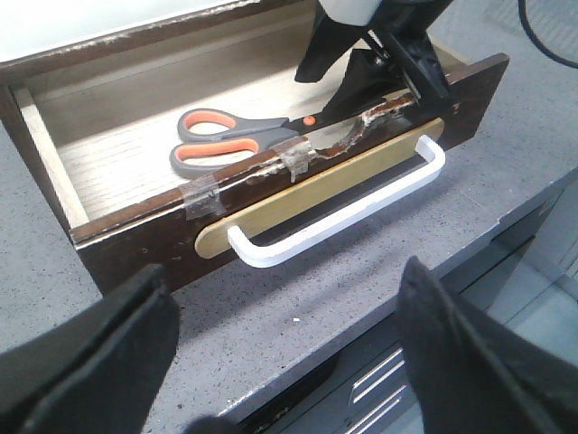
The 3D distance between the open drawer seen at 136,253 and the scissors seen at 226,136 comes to 14.5 cm.
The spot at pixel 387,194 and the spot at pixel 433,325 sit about 20.6 cm from each other.
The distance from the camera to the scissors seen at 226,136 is 35.2 cm.
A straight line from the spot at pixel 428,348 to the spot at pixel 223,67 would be 37.8 cm long.
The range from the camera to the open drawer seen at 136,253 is 23.5 cm.
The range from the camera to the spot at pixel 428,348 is 9.4 cm.
